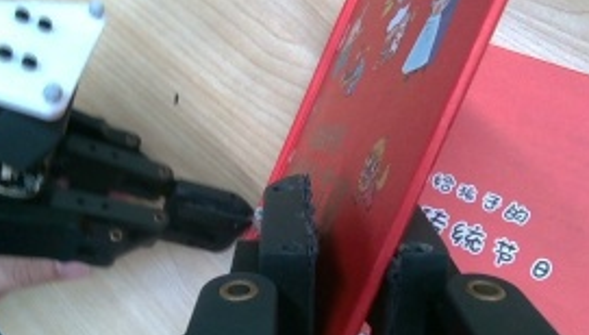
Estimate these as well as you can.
Q1. Which of the spot at (298,72) and the spot at (346,66) is at the front, depth-wise?
A: the spot at (298,72)
B: the spot at (346,66)
A1. B

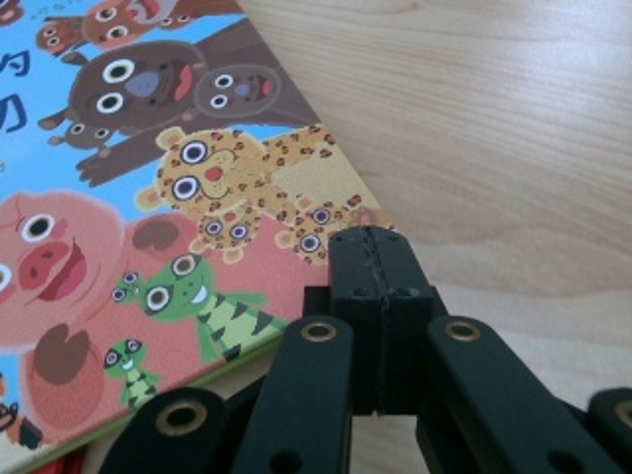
Q2. Which of the spot at (342,318) and the spot at (38,253) is at the front, depth-wise?
A: the spot at (38,253)
B: the spot at (342,318)
A2. B

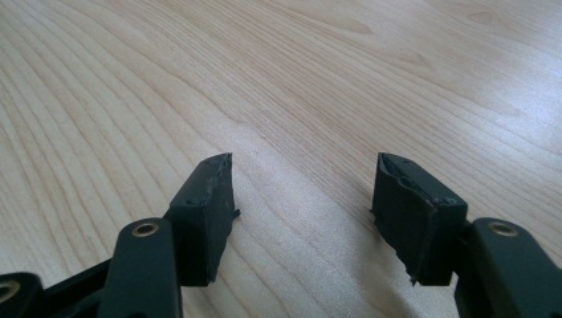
Q3. Which of the spot at (398,98) and the spot at (375,235) is at the front, depth-wise?
A: the spot at (375,235)
B: the spot at (398,98)
A3. A

